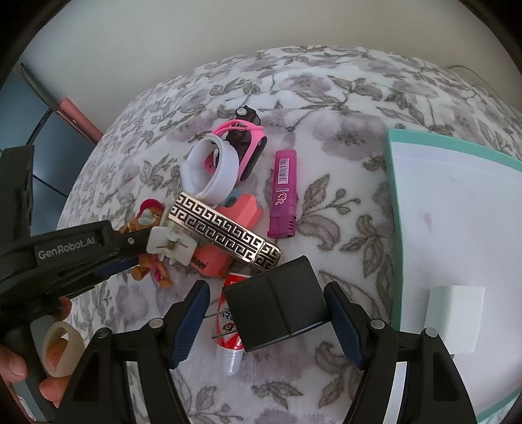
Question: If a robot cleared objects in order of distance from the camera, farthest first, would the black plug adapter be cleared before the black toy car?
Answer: no

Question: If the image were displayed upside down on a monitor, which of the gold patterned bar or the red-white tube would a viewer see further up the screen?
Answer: the red-white tube

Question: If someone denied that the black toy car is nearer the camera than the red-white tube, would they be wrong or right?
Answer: right

